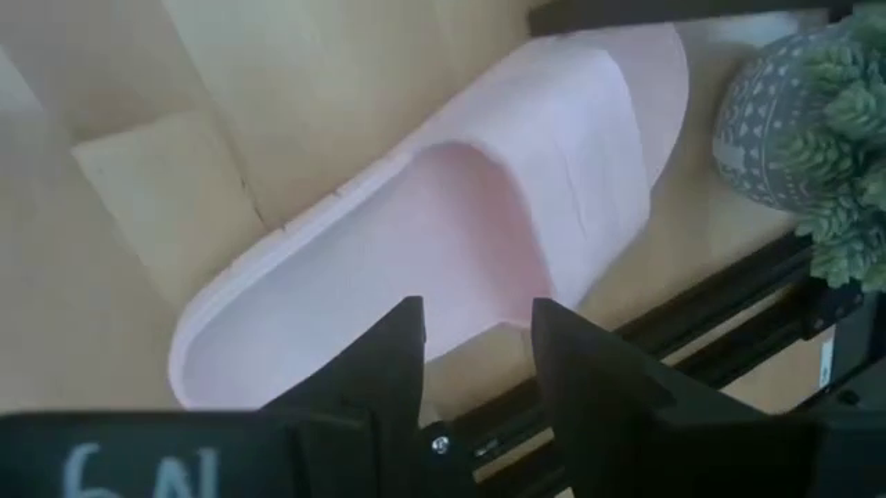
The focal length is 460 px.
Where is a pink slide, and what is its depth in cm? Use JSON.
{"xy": [432, 215], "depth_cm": 18.1}
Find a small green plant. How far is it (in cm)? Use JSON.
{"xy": [832, 152], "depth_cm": 17.4}
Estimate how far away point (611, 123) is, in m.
0.16
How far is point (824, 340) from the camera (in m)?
0.34
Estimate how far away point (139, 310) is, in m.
0.17
